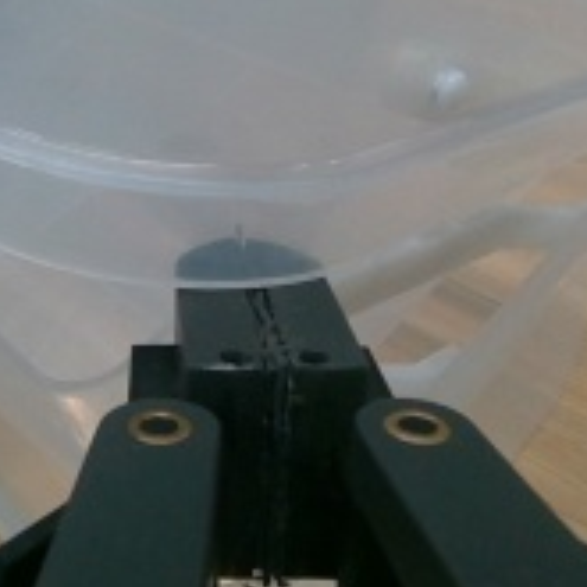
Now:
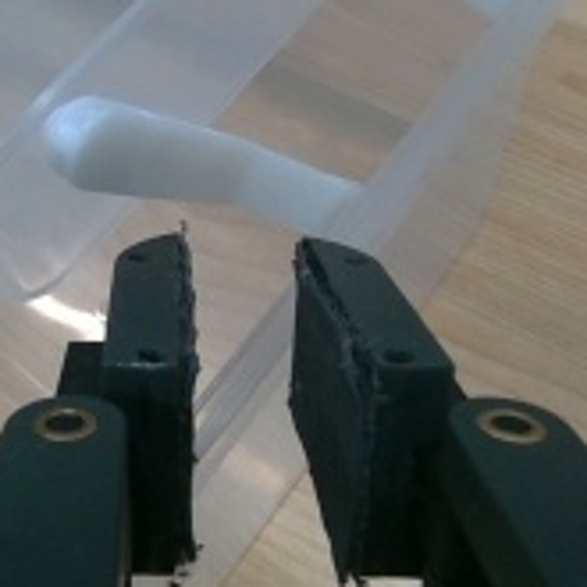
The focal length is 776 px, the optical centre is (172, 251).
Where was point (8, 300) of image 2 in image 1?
hidden
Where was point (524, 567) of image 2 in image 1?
on the gripper
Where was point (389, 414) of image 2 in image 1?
on the gripper
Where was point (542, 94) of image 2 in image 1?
out of view
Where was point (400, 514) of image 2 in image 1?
on the gripper
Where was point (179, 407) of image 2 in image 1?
on the gripper
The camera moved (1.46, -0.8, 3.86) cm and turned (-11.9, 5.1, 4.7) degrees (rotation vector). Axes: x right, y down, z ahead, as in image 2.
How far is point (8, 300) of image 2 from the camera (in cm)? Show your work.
Same point in image 1: hidden, so can't triangulate
Depth by eye ≈ 24.0 cm
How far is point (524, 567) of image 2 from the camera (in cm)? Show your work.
Same point in image 1: it moves with the camera, so can't triangulate
Depth by eye ≈ 5.5 cm
